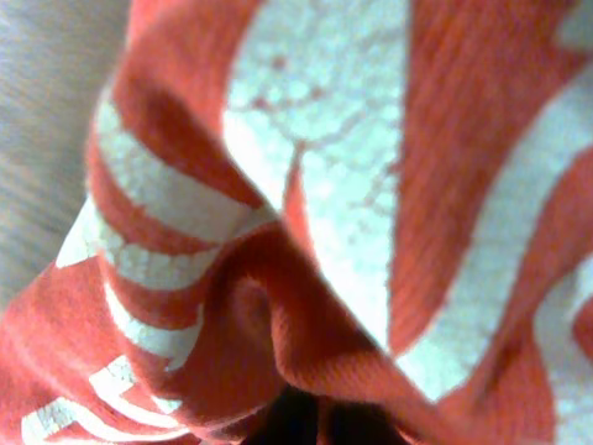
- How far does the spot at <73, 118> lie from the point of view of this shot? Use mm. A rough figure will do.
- about 95 mm
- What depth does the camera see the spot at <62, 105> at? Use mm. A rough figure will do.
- about 94 mm
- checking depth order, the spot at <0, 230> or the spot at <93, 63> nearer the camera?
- the spot at <93, 63>
